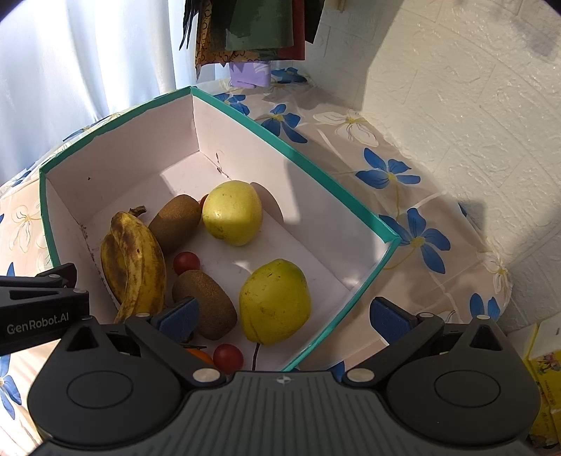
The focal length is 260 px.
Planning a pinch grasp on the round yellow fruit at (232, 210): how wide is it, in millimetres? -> My estimate is 61 millimetres.
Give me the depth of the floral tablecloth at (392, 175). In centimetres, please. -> Maybe 36.4 centimetres.
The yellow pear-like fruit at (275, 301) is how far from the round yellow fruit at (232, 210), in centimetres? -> approx 9.5 centimetres
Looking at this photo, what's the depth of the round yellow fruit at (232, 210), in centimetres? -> It's roughly 23.9 centimetres from the lens.
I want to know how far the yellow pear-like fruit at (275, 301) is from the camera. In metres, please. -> It's about 0.195 metres away.
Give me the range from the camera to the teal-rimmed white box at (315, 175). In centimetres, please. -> Somewhere near 20.6 centimetres.
